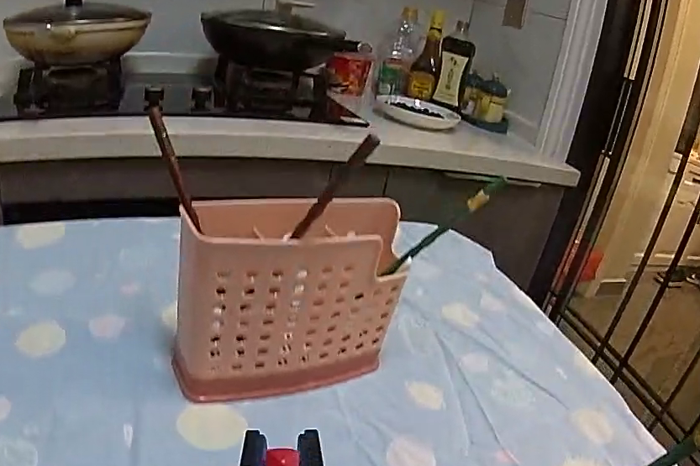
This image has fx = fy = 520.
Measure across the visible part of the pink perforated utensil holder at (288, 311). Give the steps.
Actual size ≈ 16.2 cm
Opposite edges: (287, 393), (296, 198)
Apparent size = √((296 - 287)² + (393 - 198)²) = 195 px
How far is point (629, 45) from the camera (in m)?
0.93
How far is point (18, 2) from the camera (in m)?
1.04
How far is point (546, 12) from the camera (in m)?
1.07
